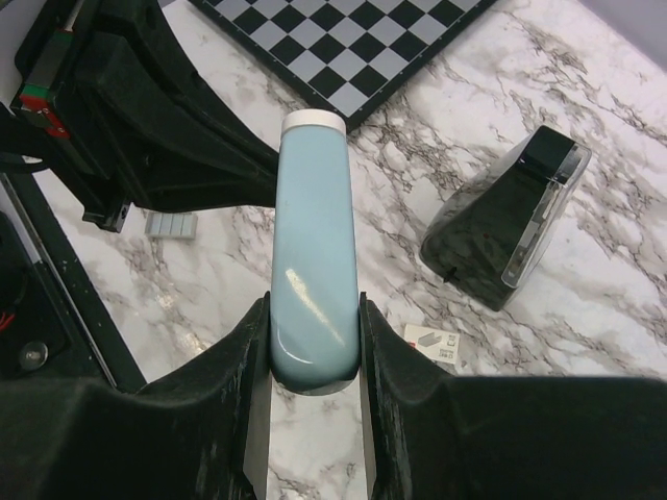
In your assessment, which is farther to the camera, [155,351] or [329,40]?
[329,40]

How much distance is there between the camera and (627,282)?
43.0 centimetres

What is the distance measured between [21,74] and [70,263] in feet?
1.319

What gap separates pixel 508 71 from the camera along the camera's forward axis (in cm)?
51.4

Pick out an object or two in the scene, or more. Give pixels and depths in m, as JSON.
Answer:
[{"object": "stapler", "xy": [500, 235], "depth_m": 0.318}]

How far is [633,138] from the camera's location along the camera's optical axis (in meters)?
0.479

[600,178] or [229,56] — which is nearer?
[600,178]

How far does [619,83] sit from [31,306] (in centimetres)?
74.0

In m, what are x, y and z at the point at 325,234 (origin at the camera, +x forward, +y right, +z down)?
(0.139, -0.004, -0.006)

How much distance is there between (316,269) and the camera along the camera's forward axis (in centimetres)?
13.3

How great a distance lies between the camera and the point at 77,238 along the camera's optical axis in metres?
0.473

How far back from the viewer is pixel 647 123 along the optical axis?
48.4cm

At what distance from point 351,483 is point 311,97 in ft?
1.386

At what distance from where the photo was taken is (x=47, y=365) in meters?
0.430

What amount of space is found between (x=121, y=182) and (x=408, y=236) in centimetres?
31.9

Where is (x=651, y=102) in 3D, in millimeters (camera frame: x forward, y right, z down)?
(492, 384, -182)

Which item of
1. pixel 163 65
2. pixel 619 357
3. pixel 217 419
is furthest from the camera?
pixel 619 357

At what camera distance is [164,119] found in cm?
16.4
